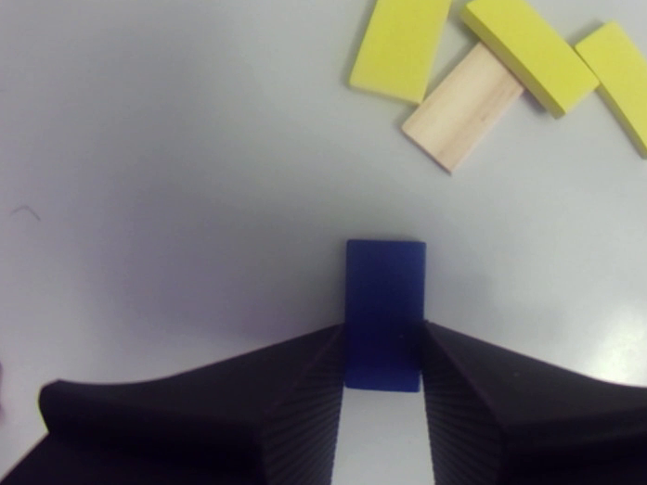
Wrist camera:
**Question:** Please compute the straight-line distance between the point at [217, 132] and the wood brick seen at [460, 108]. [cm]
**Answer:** 7.2 centimetres or so.

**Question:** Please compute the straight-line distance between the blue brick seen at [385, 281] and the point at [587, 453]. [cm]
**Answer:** 8.2 centimetres or so.

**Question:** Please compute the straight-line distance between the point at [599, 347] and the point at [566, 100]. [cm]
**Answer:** 7.4 centimetres or so.

